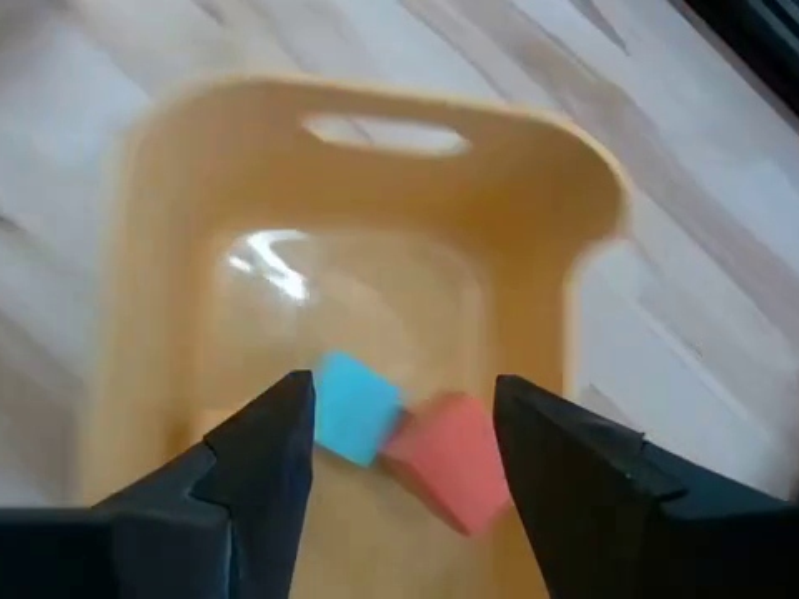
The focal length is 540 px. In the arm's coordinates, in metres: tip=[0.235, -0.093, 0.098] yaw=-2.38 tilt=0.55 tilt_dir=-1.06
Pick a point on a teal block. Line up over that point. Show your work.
Teal block: pixel (353, 405)
Where the gripper would land: (357, 395)
Gap right in the image ≈ -0.001 m
Gap up in the image ≈ -0.003 m
Image right, in the arm's axes = (cos(yaw), sin(yaw)) = (cos(-2.38), sin(-2.38)) = (-0.724, -0.690)
Image up, in the arm's axes = (-sin(yaw), cos(yaw)) = (0.690, -0.724)
Move = gap right × image right + gap up × image up = -0.001 × (-0.724, -0.690) + (-0.003) × (0.690, -0.724) = (-0.001, 0.003) m
Target = tip + move = (0.235, -0.093) + (-0.001, 0.003) = (0.234, -0.090) m
Length of the move = √((-0.001)² + 0.003²) = 0.003 m
Lined up before the move (within 0.02 m)? 0.003 < 0.02, so yes
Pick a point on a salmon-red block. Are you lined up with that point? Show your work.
Salmon-red block: pixel (455, 456)
Where the gripper would land: (357, 395)
Gap right in the image ≈ 0.026 m
Gap up in the image ≈ -0.018 m
Image right, in the arm's axes = (cos(yaw), sin(yaw)) = (cos(-2.38), sin(-2.38)) = (-0.724, -0.690)
Image up, in the arm's axes = (-sin(yaw), cos(yaw)) = (0.690, -0.724)
Move = gap right × image right + gap up × image up = 0.026 × (-0.724, -0.690) + (-0.018) × (0.690, -0.724) = (-0.031, -0.005) m
Target = tip + move = (0.235, -0.093) + (-0.031, -0.005) = (0.204, -0.098) m
Length of the move = √((-0.031)² + (-0.005)²) = 0.031 m
Lined up (within 0.02 m)? 0.031 ≥ 0.02, so no
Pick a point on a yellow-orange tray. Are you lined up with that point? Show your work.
Yellow-orange tray: pixel (383, 100)
Where the gripper would land: (357, 395)
Gap right in the image ≈ 0.000 m
Gap up in the image ≈ 0.080 m
Image right, in the arm's axes = (cos(yaw), sin(yaw)) = (cos(-2.38), sin(-2.38)) = (-0.724, -0.690)
Image up, in the arm's axes = (-sin(yaw), cos(yaw)) = (0.690, -0.724)
Move = gap right × image right + gap up × image up = 0.000 × (-0.724, -0.690) + 0.080 × (0.690, -0.724) = (0.055, -0.058) m
Target = tip + move = (0.235, -0.093) + (0.055, -0.058) = (0.290, -0.151) m
Length of the move = √(0.055² + (-0.058)²) = 0.080 m
Lined up (within 0.02 m)? 0.080 ≥ 0.02, so no
